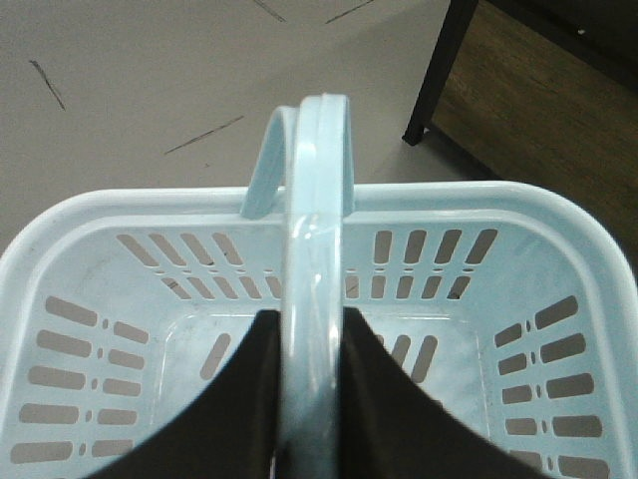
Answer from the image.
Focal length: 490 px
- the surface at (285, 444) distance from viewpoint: 0.099m
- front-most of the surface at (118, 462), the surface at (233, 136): the surface at (118, 462)
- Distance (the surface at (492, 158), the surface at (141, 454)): 1.403m
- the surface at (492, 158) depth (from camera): 1.349m
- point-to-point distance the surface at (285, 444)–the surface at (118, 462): 0.046m
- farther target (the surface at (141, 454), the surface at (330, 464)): the surface at (330, 464)
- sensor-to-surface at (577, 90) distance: 1.075m
